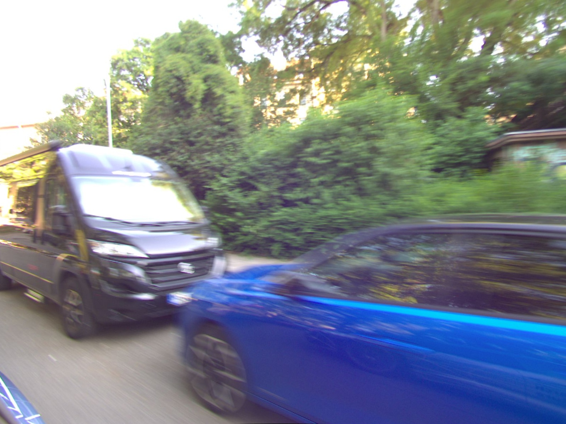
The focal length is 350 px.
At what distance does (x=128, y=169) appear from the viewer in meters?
5.22

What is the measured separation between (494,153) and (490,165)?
69cm

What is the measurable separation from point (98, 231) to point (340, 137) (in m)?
7.33

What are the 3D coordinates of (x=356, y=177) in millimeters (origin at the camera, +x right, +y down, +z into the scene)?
(1871, -869, 9036)

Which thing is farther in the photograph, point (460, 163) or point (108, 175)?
point (460, 163)

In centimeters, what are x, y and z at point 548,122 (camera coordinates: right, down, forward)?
(1205, -396, 1596)

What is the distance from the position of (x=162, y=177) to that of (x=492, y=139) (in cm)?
1058

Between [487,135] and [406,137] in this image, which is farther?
[487,135]

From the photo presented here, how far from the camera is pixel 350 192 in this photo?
28.1 feet

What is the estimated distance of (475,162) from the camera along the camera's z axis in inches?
455

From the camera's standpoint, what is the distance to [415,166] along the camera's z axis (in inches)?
302

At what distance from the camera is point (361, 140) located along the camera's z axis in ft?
28.0

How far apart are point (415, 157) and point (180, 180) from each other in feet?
18.6

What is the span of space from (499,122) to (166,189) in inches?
551

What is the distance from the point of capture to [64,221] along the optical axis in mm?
4359

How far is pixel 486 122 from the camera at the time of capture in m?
12.3

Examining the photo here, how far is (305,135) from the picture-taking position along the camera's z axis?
945cm

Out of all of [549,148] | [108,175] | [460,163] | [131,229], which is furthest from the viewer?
[460,163]

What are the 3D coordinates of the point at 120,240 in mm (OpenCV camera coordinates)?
(-1846, 309, 4016)

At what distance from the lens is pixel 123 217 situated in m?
4.53

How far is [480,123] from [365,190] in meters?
6.48

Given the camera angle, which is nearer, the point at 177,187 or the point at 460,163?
the point at 177,187

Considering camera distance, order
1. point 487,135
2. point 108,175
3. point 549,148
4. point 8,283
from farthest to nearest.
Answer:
point 487,135 → point 549,148 → point 8,283 → point 108,175
